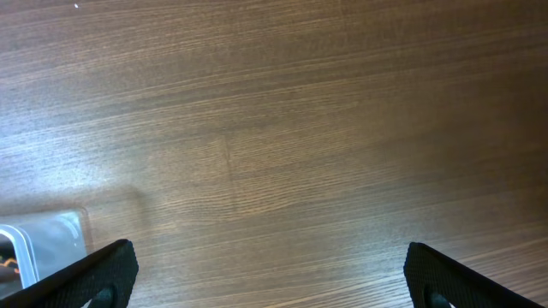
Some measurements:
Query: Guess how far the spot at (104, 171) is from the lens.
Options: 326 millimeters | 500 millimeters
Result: 326 millimeters
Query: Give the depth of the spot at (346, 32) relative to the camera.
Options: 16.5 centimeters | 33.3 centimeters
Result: 33.3 centimeters
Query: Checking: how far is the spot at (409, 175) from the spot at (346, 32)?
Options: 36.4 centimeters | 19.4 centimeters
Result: 19.4 centimeters
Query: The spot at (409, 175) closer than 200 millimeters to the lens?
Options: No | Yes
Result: No
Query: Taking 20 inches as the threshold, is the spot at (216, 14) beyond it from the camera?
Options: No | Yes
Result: No
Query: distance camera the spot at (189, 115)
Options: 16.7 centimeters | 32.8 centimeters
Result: 32.8 centimeters
